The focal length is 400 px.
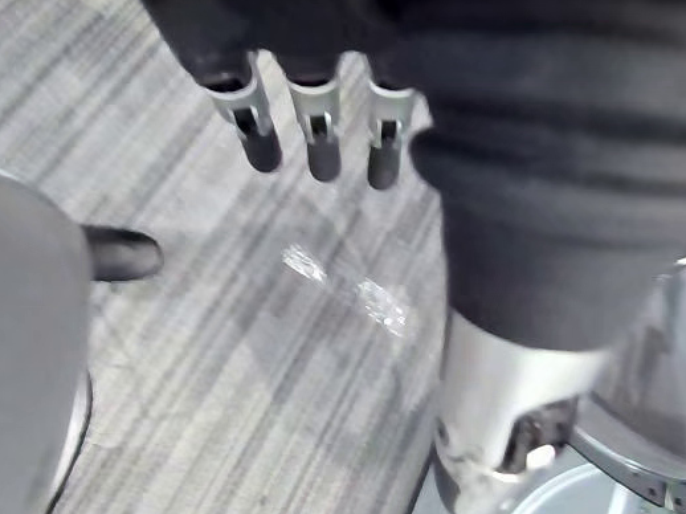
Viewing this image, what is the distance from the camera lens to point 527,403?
72 mm

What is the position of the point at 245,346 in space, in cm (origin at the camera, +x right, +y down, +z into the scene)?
(-14.8, 13.7, 61.7)

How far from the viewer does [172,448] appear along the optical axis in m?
0.578

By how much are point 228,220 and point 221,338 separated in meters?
0.180

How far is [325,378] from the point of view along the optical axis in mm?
643

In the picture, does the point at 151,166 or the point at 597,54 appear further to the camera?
the point at 151,166

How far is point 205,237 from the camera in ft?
2.037

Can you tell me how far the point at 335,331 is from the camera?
655mm

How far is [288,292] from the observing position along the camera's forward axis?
643mm

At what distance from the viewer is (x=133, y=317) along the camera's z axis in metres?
0.582

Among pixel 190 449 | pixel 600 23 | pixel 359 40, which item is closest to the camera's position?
pixel 600 23

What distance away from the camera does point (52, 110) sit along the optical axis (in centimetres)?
60.3

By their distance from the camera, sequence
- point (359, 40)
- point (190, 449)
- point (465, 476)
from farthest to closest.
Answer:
point (190, 449) > point (465, 476) > point (359, 40)

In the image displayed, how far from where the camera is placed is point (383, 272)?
0.686 meters

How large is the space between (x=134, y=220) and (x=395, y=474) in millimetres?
571

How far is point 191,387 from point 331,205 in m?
0.351

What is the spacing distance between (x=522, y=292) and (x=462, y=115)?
0.093 ft

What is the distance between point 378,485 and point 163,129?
0.656 metres

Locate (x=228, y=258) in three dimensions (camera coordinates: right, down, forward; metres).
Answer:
(-0.175, 0.004, 0.625)

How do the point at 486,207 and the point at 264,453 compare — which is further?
the point at 264,453

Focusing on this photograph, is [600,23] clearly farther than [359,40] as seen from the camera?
No

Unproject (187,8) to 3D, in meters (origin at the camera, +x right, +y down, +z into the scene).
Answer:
(-0.028, -0.045, 0.076)

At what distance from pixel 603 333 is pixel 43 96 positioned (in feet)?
2.481
